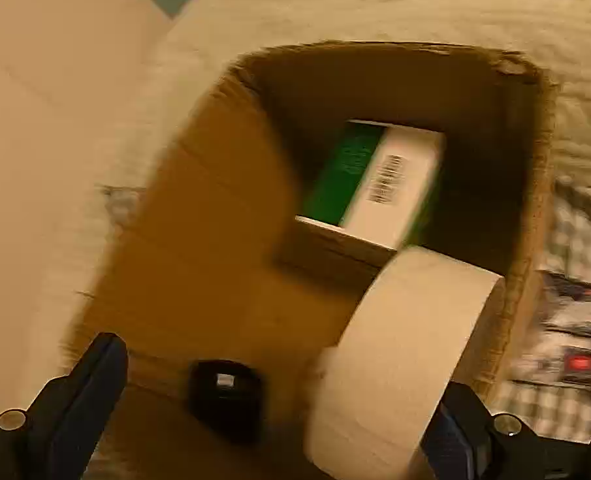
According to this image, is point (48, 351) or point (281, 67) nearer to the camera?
point (281, 67)

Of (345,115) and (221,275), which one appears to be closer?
(345,115)

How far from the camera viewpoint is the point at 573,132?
0.845ft

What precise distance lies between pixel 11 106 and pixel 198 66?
305mm

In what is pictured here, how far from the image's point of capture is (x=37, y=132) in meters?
0.527

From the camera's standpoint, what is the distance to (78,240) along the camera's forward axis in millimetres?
500

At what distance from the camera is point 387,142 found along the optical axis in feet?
0.855

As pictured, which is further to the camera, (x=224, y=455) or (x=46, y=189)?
(x=46, y=189)

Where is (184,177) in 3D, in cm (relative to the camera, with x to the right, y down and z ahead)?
(-7.6, -4.3, 26.9)

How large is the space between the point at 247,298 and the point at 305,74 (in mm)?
189

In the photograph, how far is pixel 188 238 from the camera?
284 mm

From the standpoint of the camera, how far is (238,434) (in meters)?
0.271

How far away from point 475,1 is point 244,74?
8.56 inches

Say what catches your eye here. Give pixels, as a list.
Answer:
- pale tape roll (399,369)

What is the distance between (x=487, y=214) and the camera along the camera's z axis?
0.277 metres

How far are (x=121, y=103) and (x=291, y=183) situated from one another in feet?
1.565

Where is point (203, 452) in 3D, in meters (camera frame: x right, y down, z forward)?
(-0.058, 0.140, 0.234)

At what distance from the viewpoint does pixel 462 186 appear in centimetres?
28.3
